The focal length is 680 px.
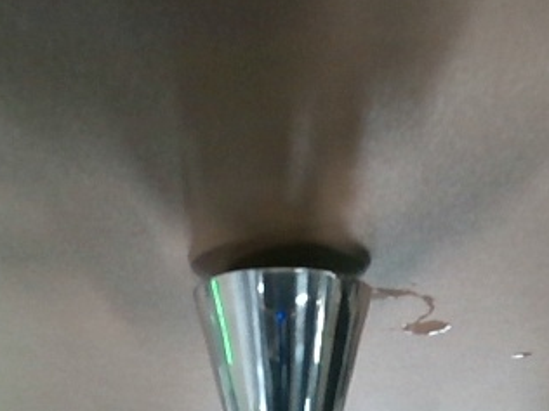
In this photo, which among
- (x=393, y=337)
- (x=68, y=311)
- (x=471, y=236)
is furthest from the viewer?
(x=393, y=337)

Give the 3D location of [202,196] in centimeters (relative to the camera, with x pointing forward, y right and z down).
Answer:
(12.6, -1.3, -0.1)

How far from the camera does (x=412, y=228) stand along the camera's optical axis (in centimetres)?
13.8

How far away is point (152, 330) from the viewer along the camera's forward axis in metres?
0.203

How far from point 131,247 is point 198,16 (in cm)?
7.2

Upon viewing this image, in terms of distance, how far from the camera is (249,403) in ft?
0.437

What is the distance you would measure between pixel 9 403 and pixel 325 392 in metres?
0.218

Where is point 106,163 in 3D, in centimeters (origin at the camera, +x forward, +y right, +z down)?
(11.7, -2.8, -0.7)

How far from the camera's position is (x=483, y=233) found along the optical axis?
140 millimetres

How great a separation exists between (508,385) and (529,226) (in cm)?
17.1

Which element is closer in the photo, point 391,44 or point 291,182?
point 391,44

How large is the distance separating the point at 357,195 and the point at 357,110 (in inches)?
1.07

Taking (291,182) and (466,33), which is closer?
(466,33)

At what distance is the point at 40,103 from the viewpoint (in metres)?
0.101

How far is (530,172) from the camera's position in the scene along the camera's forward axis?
0.385 ft

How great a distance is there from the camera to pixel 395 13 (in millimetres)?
84

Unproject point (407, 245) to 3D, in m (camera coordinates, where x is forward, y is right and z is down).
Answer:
(0.146, 0.029, 0.009)

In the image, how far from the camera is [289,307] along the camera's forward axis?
13.1cm

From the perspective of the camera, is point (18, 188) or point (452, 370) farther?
point (452, 370)

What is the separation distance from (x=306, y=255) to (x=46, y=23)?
0.081m

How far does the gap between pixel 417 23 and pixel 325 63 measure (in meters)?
0.014

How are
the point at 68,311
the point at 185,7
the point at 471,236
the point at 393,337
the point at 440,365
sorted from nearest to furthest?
the point at 185,7 < the point at 471,236 < the point at 68,311 < the point at 393,337 < the point at 440,365

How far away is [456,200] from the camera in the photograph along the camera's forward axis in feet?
0.416
